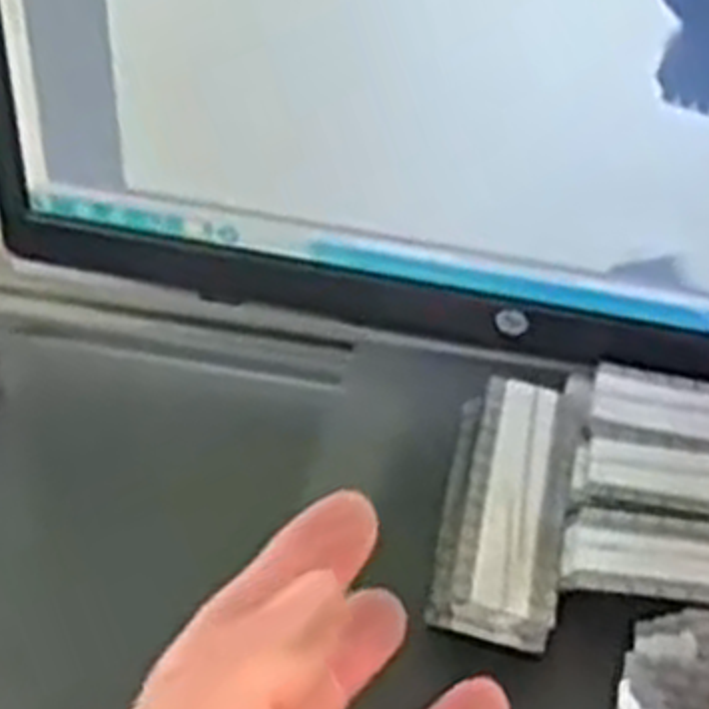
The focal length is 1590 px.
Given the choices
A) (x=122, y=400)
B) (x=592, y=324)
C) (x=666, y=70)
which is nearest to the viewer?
(x=666, y=70)

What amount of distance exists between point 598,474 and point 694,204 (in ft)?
0.384

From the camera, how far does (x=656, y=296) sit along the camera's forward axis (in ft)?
2.204

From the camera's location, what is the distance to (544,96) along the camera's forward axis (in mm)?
635

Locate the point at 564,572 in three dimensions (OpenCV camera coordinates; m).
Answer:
(0.078, 0.081, 0.588)

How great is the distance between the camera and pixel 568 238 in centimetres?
67.2

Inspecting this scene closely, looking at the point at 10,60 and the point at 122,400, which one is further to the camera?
the point at 122,400

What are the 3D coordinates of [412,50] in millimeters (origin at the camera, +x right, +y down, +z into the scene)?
(23, -122, 638)

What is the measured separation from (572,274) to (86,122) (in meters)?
0.220

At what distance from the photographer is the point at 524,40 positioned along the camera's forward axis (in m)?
0.620

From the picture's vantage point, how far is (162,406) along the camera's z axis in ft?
2.710

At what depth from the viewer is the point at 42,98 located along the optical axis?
0.703 metres

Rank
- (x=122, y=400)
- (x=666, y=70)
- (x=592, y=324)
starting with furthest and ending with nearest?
(x=122, y=400) > (x=592, y=324) > (x=666, y=70)

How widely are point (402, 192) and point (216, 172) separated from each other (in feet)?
0.271

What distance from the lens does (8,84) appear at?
2.310 feet

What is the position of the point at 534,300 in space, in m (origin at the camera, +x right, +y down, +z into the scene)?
(0.078, -0.023, 0.689)

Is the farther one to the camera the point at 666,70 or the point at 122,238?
the point at 122,238

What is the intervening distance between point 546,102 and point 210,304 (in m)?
0.211

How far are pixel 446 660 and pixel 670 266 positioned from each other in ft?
0.650

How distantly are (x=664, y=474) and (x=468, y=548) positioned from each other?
0.310ft

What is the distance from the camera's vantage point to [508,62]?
62.9cm

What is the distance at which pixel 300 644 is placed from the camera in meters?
0.254
